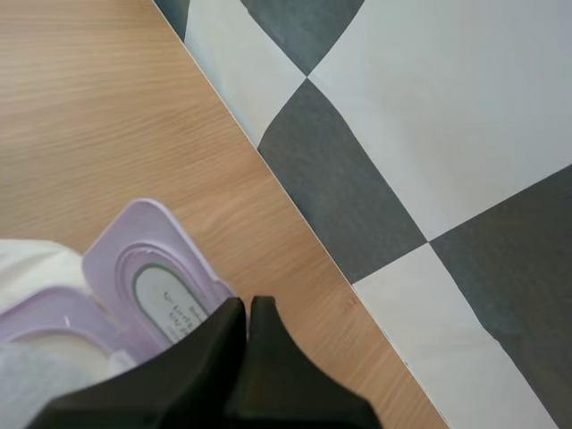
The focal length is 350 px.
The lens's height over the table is 9.0 inches.
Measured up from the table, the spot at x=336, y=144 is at 1.5 inches.
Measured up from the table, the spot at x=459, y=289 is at 2.3 inches.
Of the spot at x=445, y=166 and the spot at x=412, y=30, the spot at x=412, y=30 is higher.
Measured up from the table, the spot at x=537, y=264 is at 4.7 inches.
